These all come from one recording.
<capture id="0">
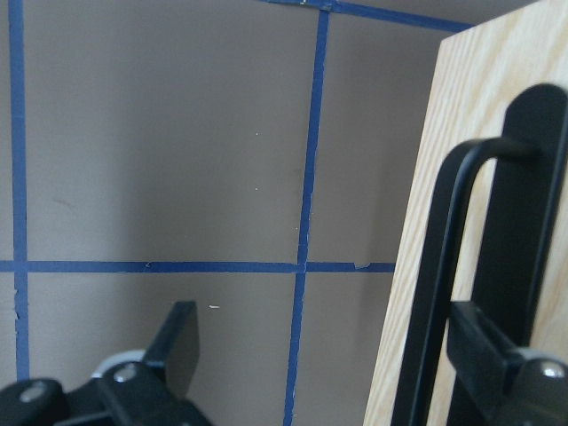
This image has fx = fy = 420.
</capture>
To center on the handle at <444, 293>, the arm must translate right.
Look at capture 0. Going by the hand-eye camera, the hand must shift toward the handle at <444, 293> up.
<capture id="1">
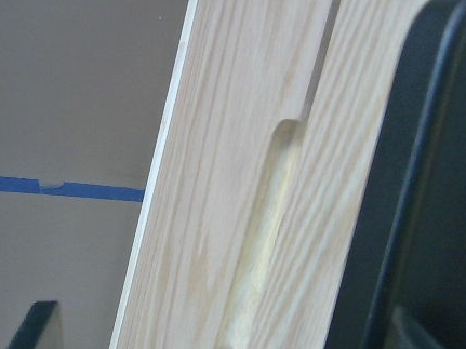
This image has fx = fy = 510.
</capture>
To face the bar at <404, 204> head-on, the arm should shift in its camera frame up.
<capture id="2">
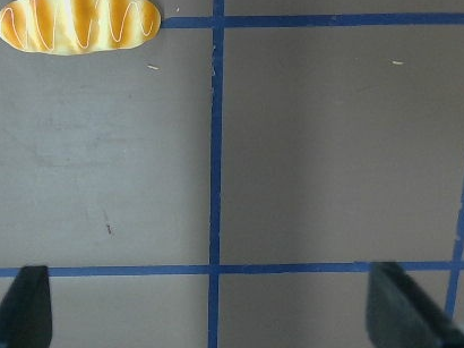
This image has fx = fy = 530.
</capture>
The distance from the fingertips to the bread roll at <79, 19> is 312 mm.
